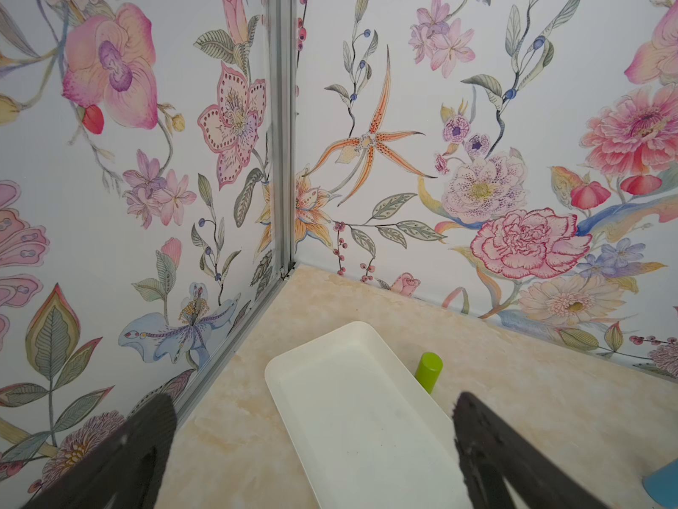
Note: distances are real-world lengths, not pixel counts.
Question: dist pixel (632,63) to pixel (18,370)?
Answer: 70.8 cm

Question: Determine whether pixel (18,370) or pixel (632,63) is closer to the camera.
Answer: pixel (18,370)

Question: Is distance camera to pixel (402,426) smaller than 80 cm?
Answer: yes

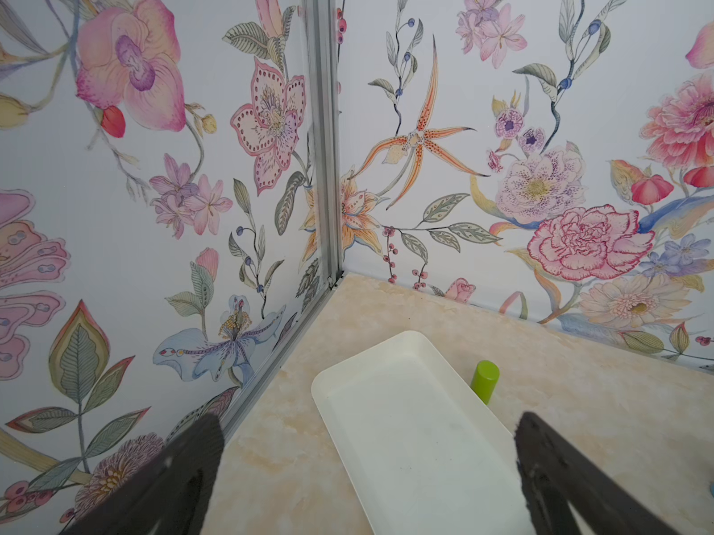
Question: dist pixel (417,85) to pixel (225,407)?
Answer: 54.2 cm

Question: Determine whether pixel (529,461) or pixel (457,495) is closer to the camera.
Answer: pixel (529,461)

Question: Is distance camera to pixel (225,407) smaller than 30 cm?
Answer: no

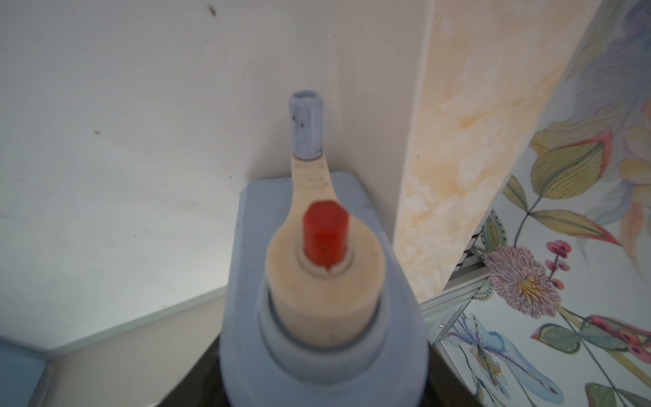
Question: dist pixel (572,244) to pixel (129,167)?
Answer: 35.0 cm

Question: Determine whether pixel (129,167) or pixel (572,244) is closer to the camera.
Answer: pixel (129,167)

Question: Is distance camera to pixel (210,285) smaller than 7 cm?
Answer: no

